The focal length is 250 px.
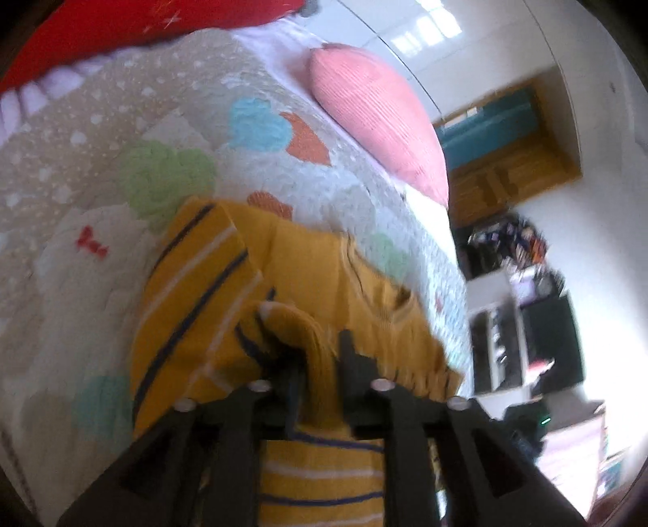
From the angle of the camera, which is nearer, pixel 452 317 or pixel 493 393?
pixel 452 317

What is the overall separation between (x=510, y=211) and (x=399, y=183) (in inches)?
92.17

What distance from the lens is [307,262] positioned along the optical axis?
0.698ft

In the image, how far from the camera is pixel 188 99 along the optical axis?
0.601 feet

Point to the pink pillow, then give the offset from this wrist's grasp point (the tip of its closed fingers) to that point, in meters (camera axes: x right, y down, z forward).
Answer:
[380, 122], offset (0.107, -0.299, 0.246)

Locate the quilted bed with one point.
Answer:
(80, 251)

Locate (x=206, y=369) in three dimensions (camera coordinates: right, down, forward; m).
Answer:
(-0.059, 0.051, 0.112)

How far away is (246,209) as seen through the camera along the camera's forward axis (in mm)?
183

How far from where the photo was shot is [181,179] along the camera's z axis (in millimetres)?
165

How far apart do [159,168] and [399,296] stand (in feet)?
1.010

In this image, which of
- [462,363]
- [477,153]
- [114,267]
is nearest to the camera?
[114,267]

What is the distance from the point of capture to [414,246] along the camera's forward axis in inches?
17.73

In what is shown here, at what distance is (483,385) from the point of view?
1.306 m

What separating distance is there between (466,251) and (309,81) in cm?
229.6

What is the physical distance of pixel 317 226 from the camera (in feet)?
0.889

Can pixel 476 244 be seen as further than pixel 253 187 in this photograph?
Yes

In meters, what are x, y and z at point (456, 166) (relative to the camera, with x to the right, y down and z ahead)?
(1.817, -1.401, 2.773)

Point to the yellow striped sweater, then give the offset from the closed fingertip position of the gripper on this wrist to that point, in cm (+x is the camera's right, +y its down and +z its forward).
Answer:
(202, 284), offset (-6.8, -2.7, 0.2)

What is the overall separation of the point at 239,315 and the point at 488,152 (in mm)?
3580

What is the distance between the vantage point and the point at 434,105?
5.096 ft
